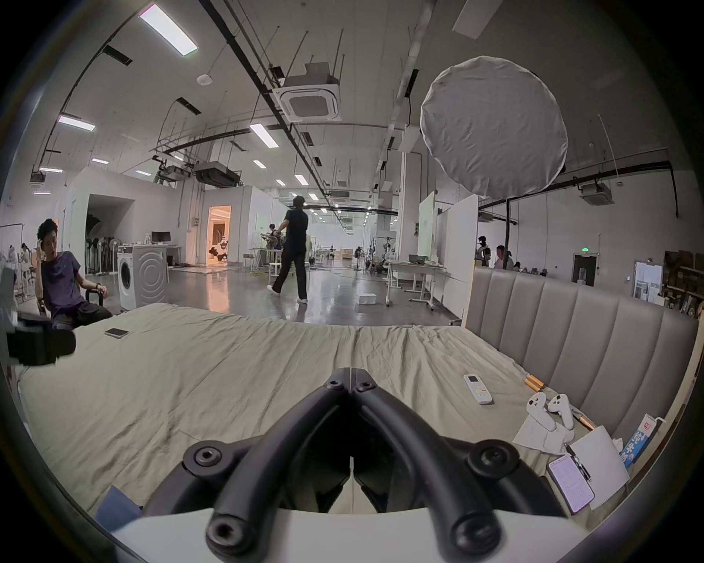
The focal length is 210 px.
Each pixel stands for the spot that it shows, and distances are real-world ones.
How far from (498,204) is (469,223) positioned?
7.099 metres

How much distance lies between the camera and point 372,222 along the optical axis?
720.1cm

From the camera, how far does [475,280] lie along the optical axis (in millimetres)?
978

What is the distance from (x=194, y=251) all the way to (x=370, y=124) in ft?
24.197

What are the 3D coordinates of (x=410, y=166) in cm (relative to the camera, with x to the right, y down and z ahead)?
(177.2, -351.7, 556.7)

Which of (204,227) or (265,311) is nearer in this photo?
(265,311)

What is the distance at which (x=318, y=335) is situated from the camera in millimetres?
883

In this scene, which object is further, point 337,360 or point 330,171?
point 330,171

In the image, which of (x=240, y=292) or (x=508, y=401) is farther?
(x=240, y=292)

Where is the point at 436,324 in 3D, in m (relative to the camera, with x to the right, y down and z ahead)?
(1.118, 0.570, 2.585)

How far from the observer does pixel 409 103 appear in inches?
126.79

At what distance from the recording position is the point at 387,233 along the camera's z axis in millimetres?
7157

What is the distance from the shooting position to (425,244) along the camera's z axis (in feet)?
13.231

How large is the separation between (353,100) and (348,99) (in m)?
0.146

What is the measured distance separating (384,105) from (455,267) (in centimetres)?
470.0

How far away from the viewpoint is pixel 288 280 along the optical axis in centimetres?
506.3

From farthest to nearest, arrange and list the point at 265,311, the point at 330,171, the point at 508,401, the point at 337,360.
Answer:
the point at 330,171, the point at 265,311, the point at 337,360, the point at 508,401

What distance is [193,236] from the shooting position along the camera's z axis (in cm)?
600.7

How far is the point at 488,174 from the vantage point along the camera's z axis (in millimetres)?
915

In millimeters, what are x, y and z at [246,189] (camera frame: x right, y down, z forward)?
(-3752, -3265, 6325)

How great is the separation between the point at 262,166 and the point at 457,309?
797.6 cm

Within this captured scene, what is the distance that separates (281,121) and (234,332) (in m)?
4.609

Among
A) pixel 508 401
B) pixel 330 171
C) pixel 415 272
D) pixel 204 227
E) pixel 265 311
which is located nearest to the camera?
pixel 508 401
